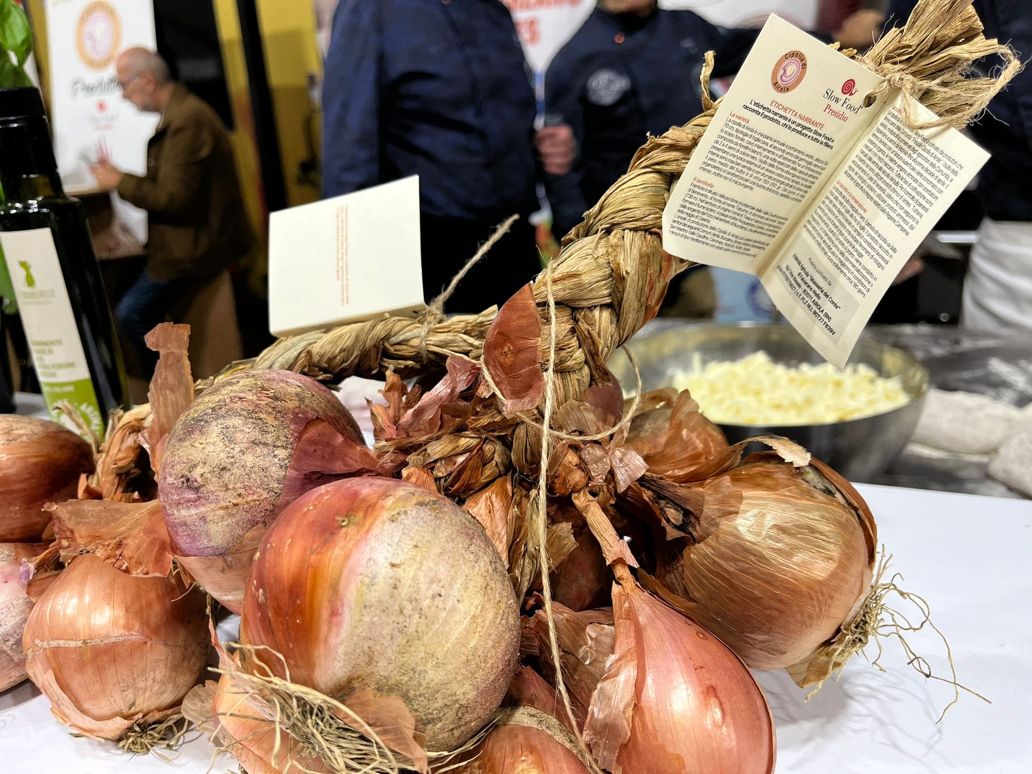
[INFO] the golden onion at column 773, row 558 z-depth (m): 0.291
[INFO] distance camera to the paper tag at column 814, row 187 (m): 0.317
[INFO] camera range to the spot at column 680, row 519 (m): 0.305
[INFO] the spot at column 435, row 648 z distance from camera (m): 0.245
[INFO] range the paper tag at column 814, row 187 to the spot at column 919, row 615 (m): 0.198
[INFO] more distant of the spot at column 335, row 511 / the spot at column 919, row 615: spot at column 919, row 615
